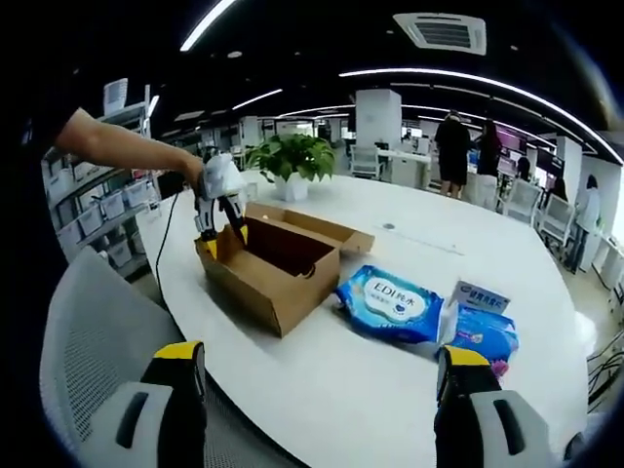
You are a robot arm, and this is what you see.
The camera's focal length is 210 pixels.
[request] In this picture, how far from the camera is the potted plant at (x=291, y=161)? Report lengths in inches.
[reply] Somewhere near 29.2 in.
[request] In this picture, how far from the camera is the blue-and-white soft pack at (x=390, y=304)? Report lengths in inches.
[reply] Somewhere near 12.2 in.
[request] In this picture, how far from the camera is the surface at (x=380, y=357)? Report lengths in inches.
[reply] Somewhere near 10.3 in.
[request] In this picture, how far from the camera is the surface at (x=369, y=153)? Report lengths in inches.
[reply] Somewhere near 122.1 in.
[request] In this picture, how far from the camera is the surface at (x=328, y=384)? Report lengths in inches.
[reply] Somewhere near 9.1 in.
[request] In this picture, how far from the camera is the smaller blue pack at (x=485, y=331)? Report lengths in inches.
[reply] Somewhere near 8.1 in.
